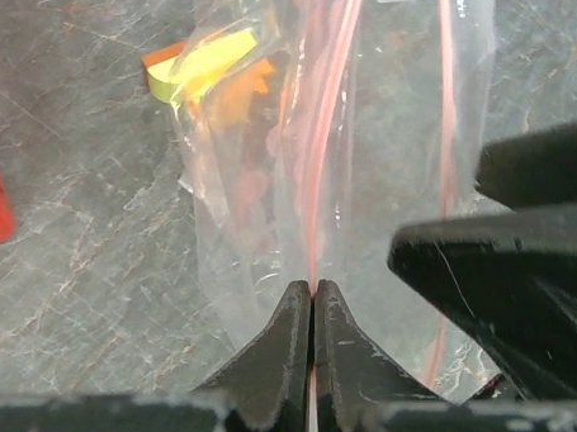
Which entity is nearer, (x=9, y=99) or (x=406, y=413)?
(x=406, y=413)

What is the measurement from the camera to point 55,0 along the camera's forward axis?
421mm

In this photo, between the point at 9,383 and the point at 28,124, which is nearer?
the point at 9,383

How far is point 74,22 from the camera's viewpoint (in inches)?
16.50

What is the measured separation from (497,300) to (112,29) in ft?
1.300

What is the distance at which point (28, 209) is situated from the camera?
0.374m

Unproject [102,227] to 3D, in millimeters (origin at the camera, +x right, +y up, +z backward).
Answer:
(-125, -8, -378)

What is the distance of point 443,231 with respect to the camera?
0.108m

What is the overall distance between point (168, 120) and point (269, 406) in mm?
360

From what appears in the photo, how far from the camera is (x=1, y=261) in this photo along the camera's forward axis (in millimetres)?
361

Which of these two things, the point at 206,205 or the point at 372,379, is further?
the point at 206,205

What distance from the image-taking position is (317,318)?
117mm

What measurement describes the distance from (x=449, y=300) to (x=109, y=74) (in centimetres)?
36.2

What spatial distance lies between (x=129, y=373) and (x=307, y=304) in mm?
264

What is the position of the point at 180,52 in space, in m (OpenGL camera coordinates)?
(-0.075, 0.114, -0.390)

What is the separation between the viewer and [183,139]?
0.401 metres

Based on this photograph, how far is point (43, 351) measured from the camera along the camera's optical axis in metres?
0.350

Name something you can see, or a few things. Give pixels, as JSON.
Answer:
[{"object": "zip-top bag", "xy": [372, 74]}, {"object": "zipper", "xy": [321, 138]}]
